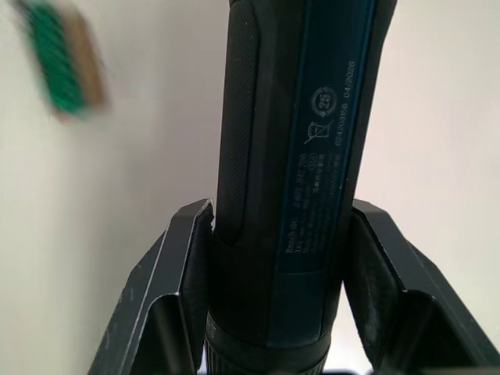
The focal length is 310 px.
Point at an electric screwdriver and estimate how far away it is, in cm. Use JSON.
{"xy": [302, 58], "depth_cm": 5.9}
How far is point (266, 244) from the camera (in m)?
0.069
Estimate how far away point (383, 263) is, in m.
0.064
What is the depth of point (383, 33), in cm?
6.3
